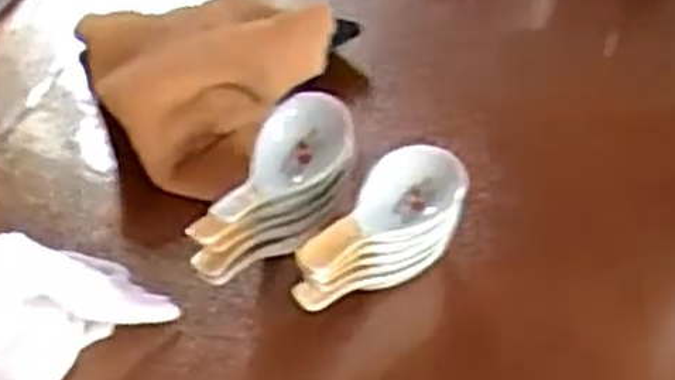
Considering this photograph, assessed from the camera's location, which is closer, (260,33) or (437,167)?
(437,167)

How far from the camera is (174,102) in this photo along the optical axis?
543mm

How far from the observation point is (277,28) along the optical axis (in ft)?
1.992

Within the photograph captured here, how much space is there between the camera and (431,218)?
0.483 m

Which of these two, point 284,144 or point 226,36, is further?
point 226,36

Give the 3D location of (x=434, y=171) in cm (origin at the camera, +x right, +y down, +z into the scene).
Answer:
(5.2, -1.0, 51.2)

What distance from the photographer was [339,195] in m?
0.515

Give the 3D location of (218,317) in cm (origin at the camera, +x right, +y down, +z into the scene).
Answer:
(-6.1, 6.5, 48.7)

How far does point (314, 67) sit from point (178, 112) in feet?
0.432

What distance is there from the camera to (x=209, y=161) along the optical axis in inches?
21.96

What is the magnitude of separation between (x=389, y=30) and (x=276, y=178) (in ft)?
0.734

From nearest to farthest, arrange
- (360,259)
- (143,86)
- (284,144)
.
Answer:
(360,259)
(284,144)
(143,86)

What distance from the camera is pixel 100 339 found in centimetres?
46.4

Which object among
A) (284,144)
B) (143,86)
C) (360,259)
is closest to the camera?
(360,259)

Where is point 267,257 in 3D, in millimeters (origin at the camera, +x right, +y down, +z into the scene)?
(-36, 35, 497)

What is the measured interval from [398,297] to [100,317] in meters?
0.155

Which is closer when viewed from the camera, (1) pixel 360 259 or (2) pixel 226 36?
(1) pixel 360 259

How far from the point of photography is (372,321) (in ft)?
1.632

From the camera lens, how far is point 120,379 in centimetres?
45.9

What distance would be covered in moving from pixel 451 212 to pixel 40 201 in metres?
0.243

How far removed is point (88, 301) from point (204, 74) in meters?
0.167

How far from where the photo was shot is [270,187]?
49.1cm

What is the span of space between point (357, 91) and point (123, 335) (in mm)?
272
